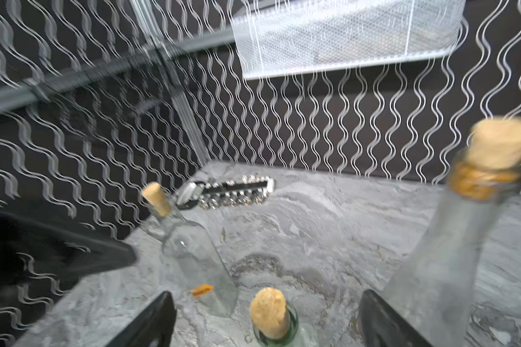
1. How much does the wrist need to advance for the fingertips to be even with the label seen at (204, 288) in cm?
I'd say 16.6 centimeters.
2. Which is closer to your fingertips, the small bottle seen at (195, 269) or the tall bottle seen at (427, 291)?
It would be the tall bottle.
3. Is the cork seen at (502, 137) less than 9.1 centimeters from where the fingers end?
no
4. Give the lateral move that would center the gripper on the label seen at (204, 288). Measure in cm.
From here, 10.5 centimeters to the left.
